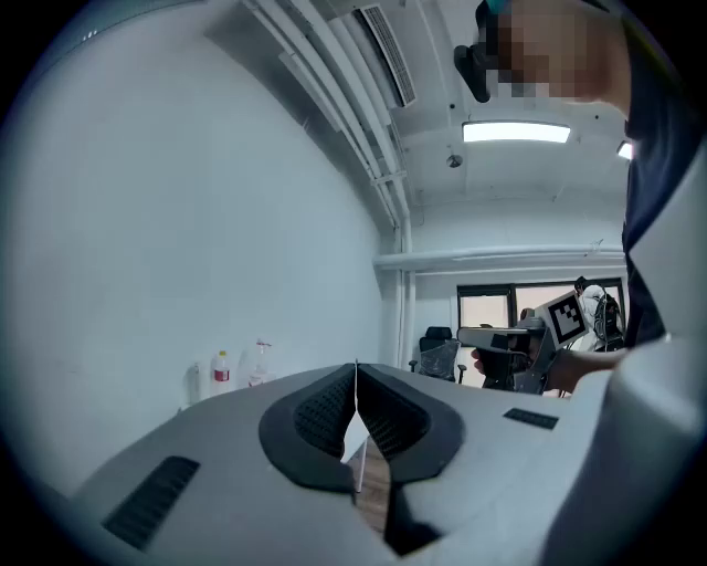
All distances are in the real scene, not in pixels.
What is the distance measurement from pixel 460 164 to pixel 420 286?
5.659ft

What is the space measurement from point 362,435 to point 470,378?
1.598 m

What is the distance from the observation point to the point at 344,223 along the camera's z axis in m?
1.633

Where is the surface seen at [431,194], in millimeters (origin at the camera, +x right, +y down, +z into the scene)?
(1303, -1519, 2514)

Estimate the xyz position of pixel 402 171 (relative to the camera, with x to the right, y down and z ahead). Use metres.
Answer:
(0.520, -1.215, 1.595)

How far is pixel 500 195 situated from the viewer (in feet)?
6.687

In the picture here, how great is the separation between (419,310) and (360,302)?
100.3cm

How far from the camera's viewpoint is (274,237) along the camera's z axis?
90.7 centimetres

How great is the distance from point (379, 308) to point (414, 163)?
2.191m

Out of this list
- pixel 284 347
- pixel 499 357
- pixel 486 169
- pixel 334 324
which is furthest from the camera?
pixel 486 169

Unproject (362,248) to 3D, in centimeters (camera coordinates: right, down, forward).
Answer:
(9.5, -42.7, 203.4)

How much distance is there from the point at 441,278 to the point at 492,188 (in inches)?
69.82

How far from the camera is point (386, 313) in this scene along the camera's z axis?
250.7 centimetres

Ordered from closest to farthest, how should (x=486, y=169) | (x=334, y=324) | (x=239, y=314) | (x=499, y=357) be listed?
(x=499, y=357)
(x=239, y=314)
(x=334, y=324)
(x=486, y=169)

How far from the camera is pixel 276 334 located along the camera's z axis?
0.894m

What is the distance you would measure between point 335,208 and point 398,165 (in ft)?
3.051

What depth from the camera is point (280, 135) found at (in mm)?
868

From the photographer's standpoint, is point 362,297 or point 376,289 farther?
point 376,289

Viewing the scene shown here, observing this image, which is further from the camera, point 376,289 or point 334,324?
point 376,289

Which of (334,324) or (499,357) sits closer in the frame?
(499,357)

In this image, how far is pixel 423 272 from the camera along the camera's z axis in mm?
2422

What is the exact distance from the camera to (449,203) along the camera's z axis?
240.1 cm

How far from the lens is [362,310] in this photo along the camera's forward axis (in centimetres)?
192.9
